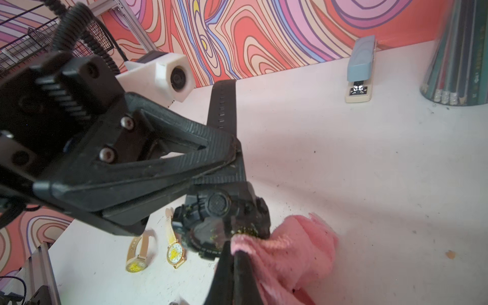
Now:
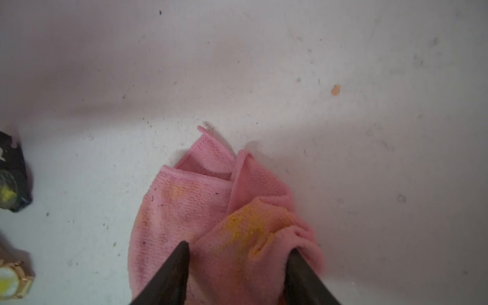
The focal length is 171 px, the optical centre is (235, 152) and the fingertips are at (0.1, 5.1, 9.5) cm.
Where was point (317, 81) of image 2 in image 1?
[432, 240]
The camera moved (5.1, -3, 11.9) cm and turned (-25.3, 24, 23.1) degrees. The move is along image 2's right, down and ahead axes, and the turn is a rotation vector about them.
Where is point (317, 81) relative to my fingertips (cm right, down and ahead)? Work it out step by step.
Same point in image 1: (432, 240)
Lens distortion: small, but non-square pixels can throw off triangulation
Depth by eye ≈ 12.4 cm
Right of the camera ≈ 5.9 cm
Down from the camera ≈ -4.8 cm
From the fingertips = (right, down, depth) − fingertips = (5.9, -4.8, 12.4) − (0.1, 5.1, 9.5) = (5.8, -9.9, 2.9) cm
Between the fingers? no
